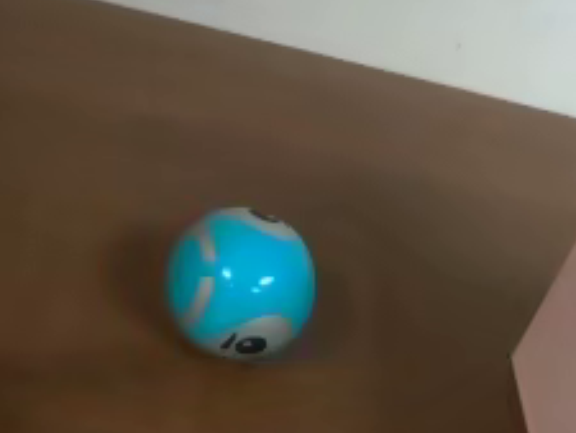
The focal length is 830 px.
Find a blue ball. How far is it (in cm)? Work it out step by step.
Position in the image: (241, 262)
Opposite edges: (240, 208), (240, 359)
Apparent size = 359 - 208 = 151 px
Real size ≈ 5.8 cm
Distance from the camera = focal length × real size / apparent size = 830 × 5.8 / 151 = 31.9 cm
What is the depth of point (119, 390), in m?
0.316
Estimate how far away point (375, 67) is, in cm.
63.4
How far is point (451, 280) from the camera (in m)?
0.427
